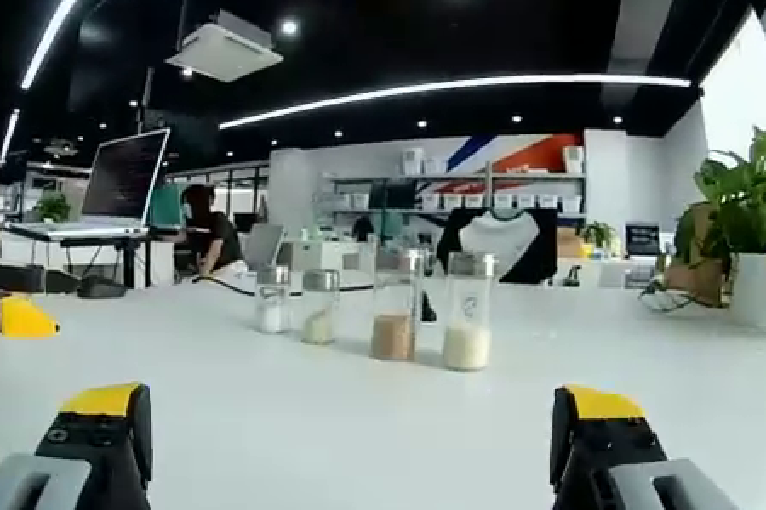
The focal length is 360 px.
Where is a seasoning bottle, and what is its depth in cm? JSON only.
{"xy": [399, 269], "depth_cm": 36.6}
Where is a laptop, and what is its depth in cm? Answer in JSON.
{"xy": [126, 162], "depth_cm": 77.0}
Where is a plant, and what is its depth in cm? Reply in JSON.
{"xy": [55, 209], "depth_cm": 233.3}
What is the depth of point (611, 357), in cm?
32.6
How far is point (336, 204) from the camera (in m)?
5.809
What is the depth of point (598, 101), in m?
3.809
